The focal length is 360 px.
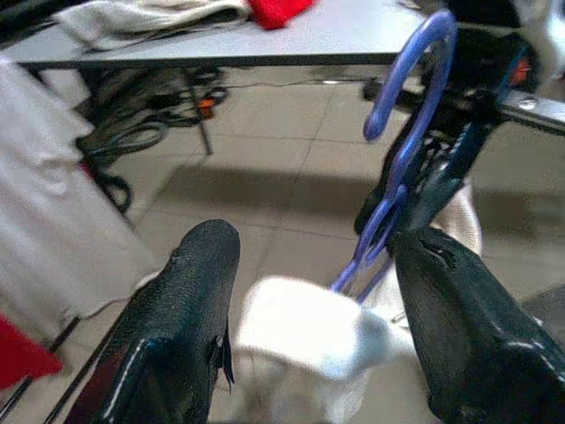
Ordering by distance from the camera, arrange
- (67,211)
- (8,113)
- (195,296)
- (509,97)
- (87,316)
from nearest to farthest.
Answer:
(195,296) → (509,97) → (8,113) → (67,211) → (87,316)

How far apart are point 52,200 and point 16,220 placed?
89 mm

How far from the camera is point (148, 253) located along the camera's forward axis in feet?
3.408

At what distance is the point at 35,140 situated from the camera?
0.713 m

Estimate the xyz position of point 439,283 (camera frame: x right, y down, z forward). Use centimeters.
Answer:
(3.1, 1.5, 7.3)

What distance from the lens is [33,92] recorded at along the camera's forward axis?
678 millimetres

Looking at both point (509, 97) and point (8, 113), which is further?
point (8, 113)

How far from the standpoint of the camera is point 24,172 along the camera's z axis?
0.746 m

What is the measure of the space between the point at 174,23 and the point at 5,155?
0.429 m

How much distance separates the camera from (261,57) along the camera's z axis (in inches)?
23.93

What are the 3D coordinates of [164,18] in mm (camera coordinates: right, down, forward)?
(-232, -367, 682)

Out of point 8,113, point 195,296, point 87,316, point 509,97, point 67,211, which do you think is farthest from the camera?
point 87,316

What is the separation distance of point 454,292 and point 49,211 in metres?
0.938

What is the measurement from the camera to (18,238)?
0.815 metres

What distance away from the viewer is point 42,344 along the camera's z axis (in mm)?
1032

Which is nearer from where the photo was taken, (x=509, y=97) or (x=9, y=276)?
(x=509, y=97)

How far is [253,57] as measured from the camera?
61.2 centimetres

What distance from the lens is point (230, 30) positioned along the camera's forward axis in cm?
70.1

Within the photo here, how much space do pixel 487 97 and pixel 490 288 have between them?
115 mm

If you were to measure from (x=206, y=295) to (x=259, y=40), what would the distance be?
0.669 meters

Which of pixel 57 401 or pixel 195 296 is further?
pixel 57 401

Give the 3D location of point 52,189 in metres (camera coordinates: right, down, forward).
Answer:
(-0.516, -0.048, 0.789)

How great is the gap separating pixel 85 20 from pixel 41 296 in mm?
676
